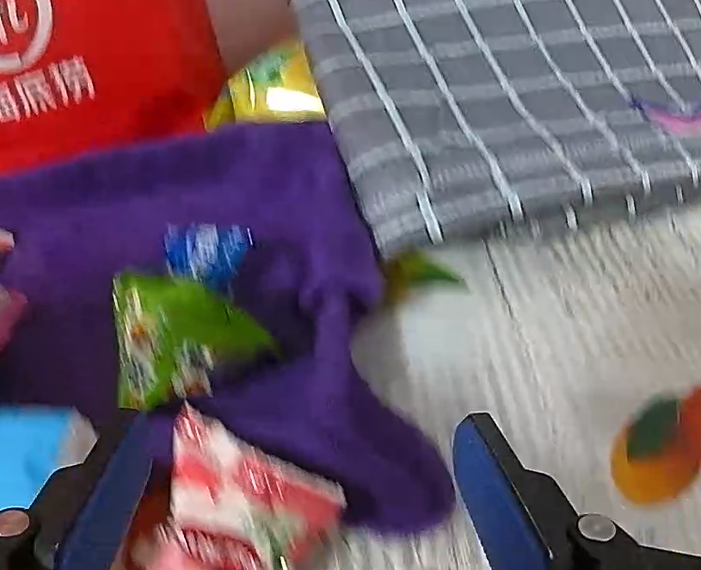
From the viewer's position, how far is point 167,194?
0.33 m

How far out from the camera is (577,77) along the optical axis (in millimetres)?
310

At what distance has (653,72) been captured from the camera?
311 millimetres

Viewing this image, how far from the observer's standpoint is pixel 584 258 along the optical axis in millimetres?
265

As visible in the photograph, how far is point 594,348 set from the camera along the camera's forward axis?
227mm

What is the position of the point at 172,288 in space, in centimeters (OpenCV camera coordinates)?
(-7.6, 0.1, 21.8)

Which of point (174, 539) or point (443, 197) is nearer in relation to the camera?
point (174, 539)

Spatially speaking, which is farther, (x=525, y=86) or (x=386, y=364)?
(x=525, y=86)

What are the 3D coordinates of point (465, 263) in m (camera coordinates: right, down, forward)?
(0.059, -0.011, 0.268)

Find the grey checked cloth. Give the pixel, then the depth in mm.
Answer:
[541,74], 310 mm

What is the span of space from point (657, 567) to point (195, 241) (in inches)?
9.73

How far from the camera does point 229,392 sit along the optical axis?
210mm

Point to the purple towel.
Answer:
[205,202]

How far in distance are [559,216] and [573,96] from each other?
9.8 centimetres

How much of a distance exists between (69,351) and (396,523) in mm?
189

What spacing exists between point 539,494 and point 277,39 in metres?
0.40

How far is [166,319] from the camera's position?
7.86 inches

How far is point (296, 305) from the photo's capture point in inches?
9.87

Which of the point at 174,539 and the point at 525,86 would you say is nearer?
the point at 174,539
